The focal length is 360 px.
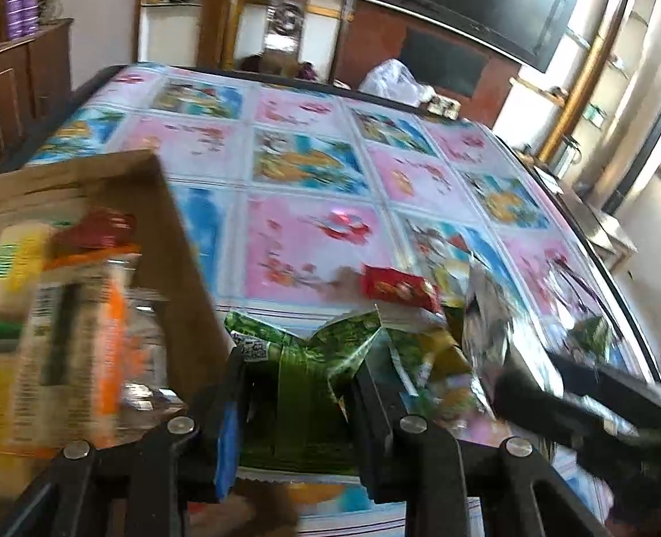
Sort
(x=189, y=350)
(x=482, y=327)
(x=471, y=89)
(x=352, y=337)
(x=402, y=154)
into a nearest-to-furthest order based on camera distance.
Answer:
1. (x=352, y=337)
2. (x=482, y=327)
3. (x=189, y=350)
4. (x=402, y=154)
5. (x=471, y=89)

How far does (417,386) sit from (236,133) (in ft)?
1.137

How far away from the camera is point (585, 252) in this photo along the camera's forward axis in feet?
1.462

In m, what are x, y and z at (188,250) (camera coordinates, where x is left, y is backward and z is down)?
(0.089, -0.211, -0.011)

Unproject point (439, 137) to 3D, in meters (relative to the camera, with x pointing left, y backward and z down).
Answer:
(-0.196, -0.576, -0.228)

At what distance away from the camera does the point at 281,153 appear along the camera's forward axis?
0.391m

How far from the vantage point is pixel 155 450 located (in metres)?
0.064

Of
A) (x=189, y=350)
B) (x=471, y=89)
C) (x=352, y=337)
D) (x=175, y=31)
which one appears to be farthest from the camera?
(x=471, y=89)

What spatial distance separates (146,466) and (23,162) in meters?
0.385

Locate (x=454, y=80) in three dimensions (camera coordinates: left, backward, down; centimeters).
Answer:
(-68.2, -162.3, -99.3)

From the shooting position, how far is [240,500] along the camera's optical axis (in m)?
0.136

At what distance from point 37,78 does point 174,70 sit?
100.5cm

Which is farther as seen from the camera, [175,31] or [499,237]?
[175,31]

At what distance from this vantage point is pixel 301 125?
1.510ft

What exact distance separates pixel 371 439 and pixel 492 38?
76.06 inches

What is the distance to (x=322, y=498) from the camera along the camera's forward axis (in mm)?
165

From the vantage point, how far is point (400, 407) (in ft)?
0.283

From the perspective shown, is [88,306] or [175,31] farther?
[175,31]

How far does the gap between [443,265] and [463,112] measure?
72.20 inches

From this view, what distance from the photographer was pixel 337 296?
26.8 cm

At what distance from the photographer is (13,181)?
7.92 inches

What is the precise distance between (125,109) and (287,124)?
0.223m

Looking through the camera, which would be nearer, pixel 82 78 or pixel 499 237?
pixel 499 237
